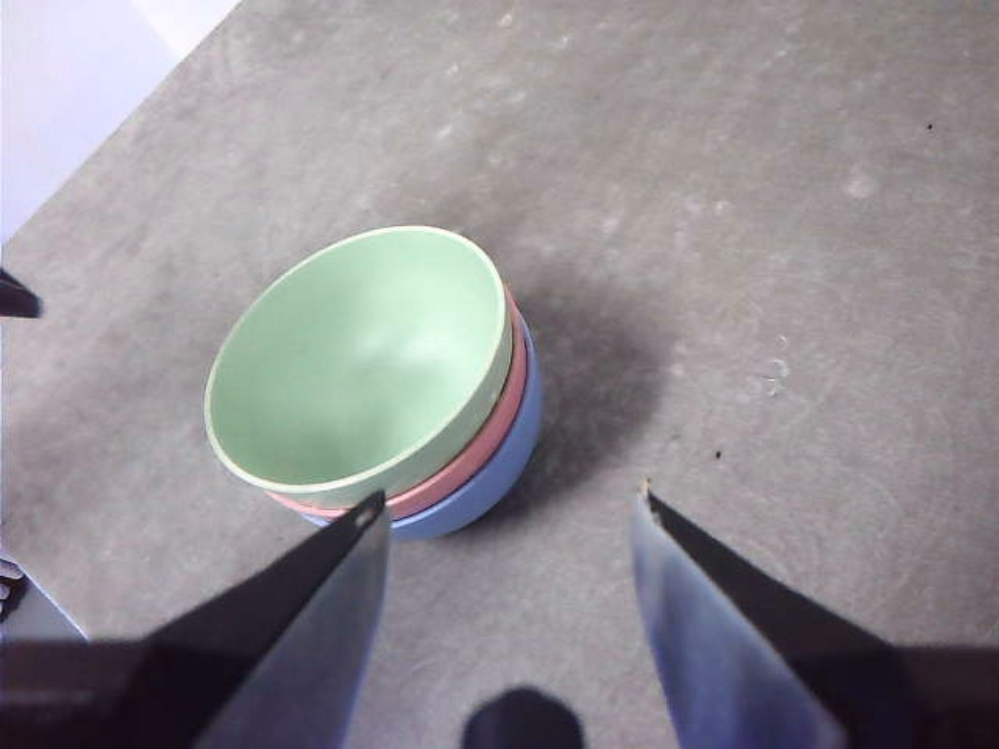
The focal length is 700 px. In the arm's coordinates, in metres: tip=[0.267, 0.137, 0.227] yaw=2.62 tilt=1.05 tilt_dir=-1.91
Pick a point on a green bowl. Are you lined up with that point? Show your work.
Green bowl: pixel (359, 375)
Spot straight below the gripper: (660, 734)
Gap right in the image ≈ -0.143 m
Gap up in the image ≈ 0.185 m
Image right, in the arm's axes = (cos(yaw), sin(yaw)) = (cos(2.62), sin(2.62)) = (-0.867, 0.498)
Image up, in the arm's axes = (-sin(yaw), cos(yaw)) = (-0.498, -0.867)
Move = gap right * image right + gap up * image up = -0.143 * (-0.867, 0.498) + 0.185 * (-0.498, -0.867) = (0.032, -0.232) m
Target = tip + move = (0.267, 0.137) + (0.032, -0.232) = (0.299, -0.095) m
Distance to move = sqrt(0.032^2 + (-0.232)^2) = 0.234 m
Lined up (within 0.02 m)? 0.234 >= 0.02, so no
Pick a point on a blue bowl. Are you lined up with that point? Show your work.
Blue bowl: pixel (487, 487)
Spot straight below the gripper: (660, 734)
Gap right in the image ≈ -0.060 m
Gap up in the image ≈ 0.096 m
Image right, in the arm's axes = (cos(yaw), sin(yaw)) = (cos(2.62), sin(2.62)) = (-0.867, 0.498)
Image up, in the arm's axes = (-sin(yaw), cos(yaw)) = (-0.498, -0.867)
Move = gap right * image right + gap up * image up = -0.060 * (-0.867, 0.498) + 0.096 * (-0.498, -0.867) = (0.004, -0.113) m
Target = tip + move = (0.267, 0.137) + (0.004, -0.113) = (0.271, 0.024) m
Distance to move = sqrt(0.004^2 + (-0.113)^2) = 0.113 m
Lined up (within 0.02 m)? 0.113 >= 0.02, so no
